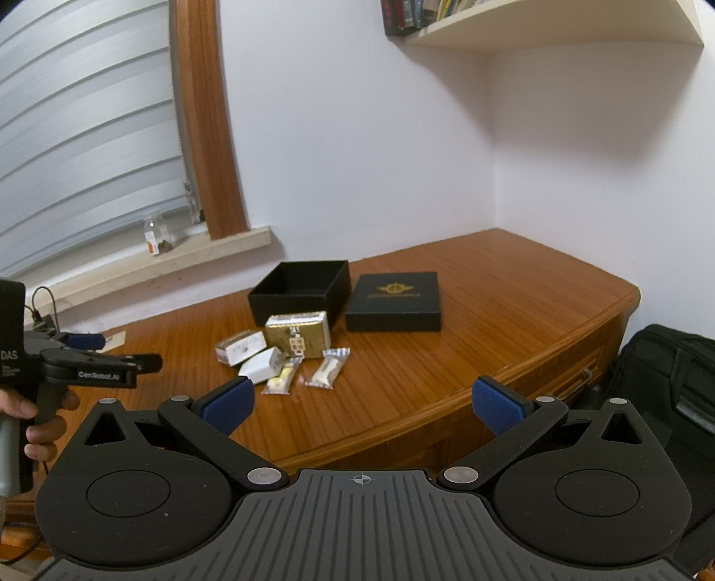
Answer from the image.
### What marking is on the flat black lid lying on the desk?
A gold winged emblem with lettering beneath it.

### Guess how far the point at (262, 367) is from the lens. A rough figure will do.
Roughly 37 cm from the viewpoint.

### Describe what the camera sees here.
A black gripper with blue pads faces a wooden desk in a white-walled corner, next to a window with closed blinds. On the desk are an open black box, its dark lid, a few small boxes and two small wrapped packets. A hand holding a black device is at the left, and a black bag stands at the right.

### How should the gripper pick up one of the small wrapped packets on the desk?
Pinch it gently across its narrow width so the contents aren't crushed.

